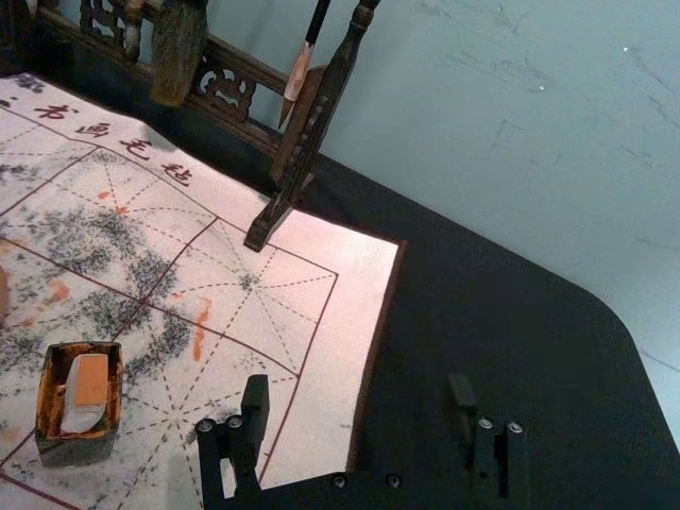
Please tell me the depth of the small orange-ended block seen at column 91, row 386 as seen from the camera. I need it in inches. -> About 6.3 in.
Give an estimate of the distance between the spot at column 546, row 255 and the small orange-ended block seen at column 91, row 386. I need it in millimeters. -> Just about 429 mm.
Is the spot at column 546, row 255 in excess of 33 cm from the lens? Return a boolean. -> True
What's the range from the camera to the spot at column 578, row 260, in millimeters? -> 438 mm or so.
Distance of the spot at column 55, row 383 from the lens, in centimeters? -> It's roughly 16.7 cm from the lens.
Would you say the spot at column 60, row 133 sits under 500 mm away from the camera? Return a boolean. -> True
